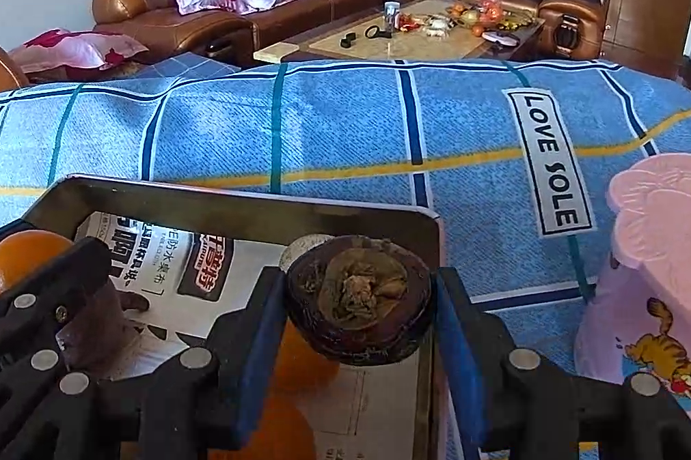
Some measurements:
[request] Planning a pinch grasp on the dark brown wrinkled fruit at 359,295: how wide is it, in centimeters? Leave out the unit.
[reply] 3.8
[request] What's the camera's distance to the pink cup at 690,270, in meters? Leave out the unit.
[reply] 0.093
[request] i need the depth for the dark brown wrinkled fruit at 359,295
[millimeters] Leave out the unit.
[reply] 106
